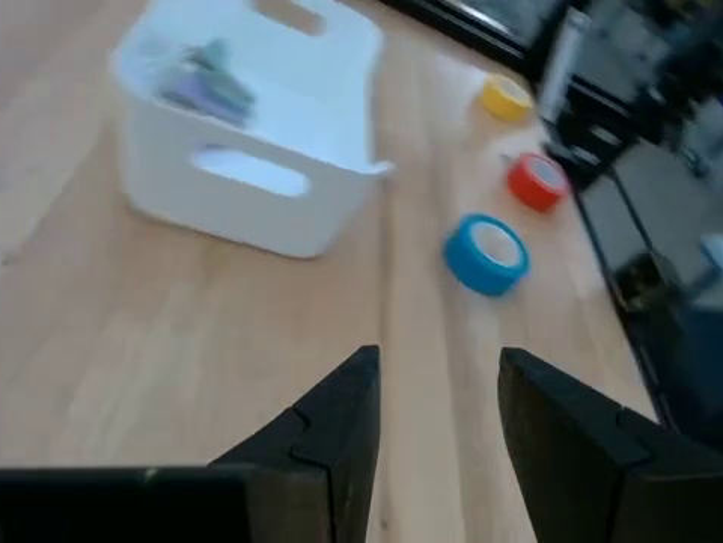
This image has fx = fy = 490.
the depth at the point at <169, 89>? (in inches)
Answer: Maybe 12.3 inches.
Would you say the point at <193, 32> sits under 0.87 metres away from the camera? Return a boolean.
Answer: True
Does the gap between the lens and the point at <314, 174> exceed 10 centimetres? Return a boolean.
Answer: True
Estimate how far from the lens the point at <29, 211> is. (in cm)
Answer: Approximately 25.4 centimetres.
